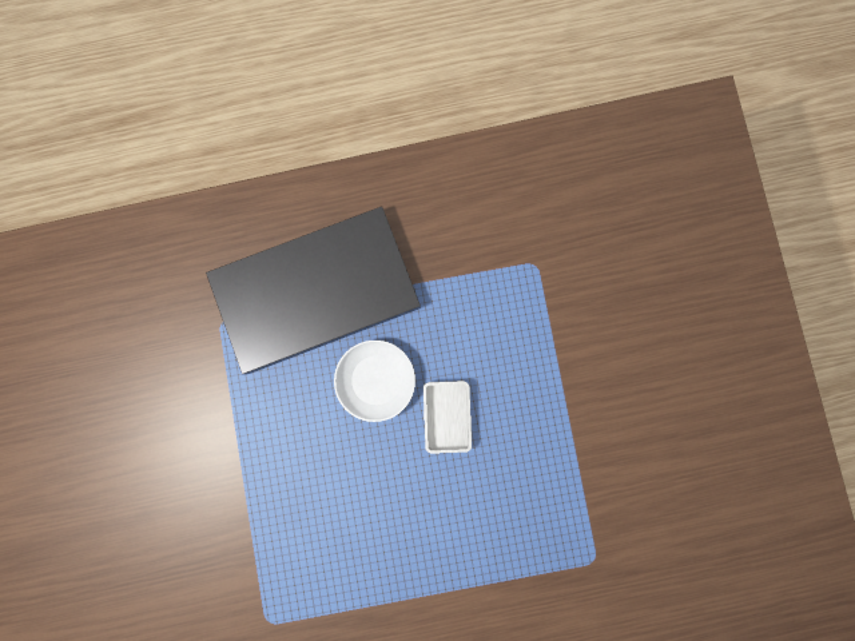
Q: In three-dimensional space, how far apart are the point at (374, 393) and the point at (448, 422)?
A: 8.8 centimeters
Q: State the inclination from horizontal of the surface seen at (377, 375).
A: 0°
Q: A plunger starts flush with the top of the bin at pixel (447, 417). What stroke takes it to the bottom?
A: 1.7 centimeters
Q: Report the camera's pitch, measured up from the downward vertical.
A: 5°
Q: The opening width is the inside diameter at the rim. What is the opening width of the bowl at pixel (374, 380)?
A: 8.4 centimeters
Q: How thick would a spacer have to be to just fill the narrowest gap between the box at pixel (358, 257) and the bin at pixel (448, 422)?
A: 8.0 centimeters
